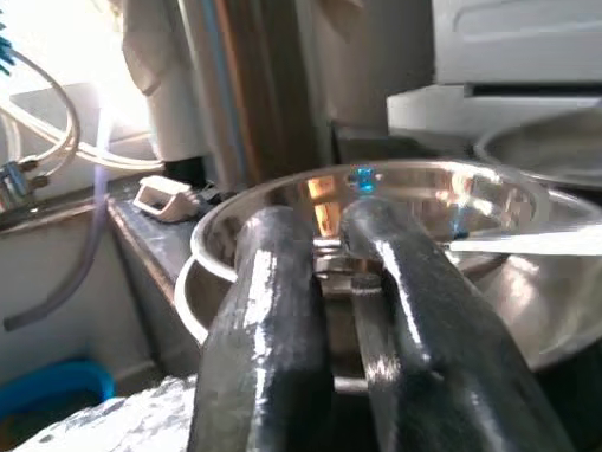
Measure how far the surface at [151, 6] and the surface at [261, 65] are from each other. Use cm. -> 13.1 centimetres
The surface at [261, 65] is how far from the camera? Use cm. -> 37.1 centimetres
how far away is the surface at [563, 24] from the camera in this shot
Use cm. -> 44.3 centimetres
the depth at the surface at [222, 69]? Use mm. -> 368 millimetres
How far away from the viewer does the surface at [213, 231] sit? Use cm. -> 21.3 centimetres
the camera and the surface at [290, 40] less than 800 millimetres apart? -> yep
